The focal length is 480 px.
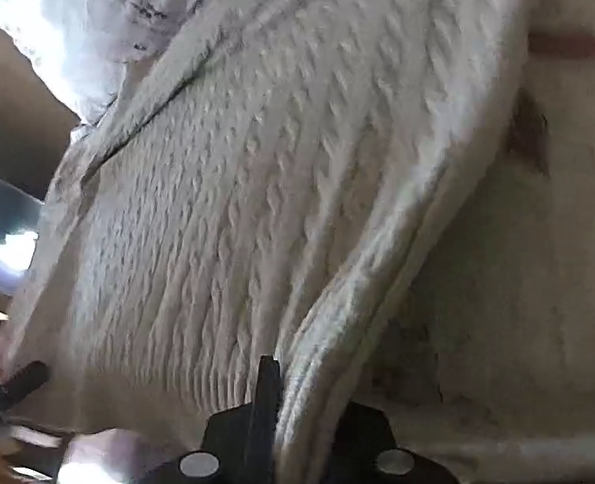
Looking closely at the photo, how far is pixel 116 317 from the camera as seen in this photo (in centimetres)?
26.3

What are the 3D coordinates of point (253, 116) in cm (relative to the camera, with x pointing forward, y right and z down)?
(23.7, -2.2, -6.3)

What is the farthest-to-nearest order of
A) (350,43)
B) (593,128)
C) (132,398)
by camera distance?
(132,398) > (350,43) > (593,128)

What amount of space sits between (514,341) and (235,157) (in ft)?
0.527

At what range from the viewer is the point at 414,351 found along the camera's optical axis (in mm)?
125

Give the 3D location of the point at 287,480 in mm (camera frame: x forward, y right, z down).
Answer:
(81, -2, 43)

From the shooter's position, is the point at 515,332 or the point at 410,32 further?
the point at 410,32

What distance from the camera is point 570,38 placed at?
0.383ft

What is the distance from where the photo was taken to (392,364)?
128mm

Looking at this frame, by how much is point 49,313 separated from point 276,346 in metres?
0.347

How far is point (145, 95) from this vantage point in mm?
489

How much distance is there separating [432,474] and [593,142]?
0.087 m

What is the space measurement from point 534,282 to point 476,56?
0.067m

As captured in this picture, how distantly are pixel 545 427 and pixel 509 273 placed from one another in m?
0.038

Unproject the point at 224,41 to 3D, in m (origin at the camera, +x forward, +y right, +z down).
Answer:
(0.361, -0.059, -0.161)

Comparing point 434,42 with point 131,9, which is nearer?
point 434,42

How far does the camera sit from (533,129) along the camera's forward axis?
11.9 centimetres

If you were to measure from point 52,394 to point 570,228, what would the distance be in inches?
13.66

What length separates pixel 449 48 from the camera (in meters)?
0.143

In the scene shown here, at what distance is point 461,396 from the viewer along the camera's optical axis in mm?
110

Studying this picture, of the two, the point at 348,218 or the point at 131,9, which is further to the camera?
the point at 131,9

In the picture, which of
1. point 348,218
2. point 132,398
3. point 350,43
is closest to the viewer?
point 348,218

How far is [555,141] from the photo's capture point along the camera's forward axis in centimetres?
11.2
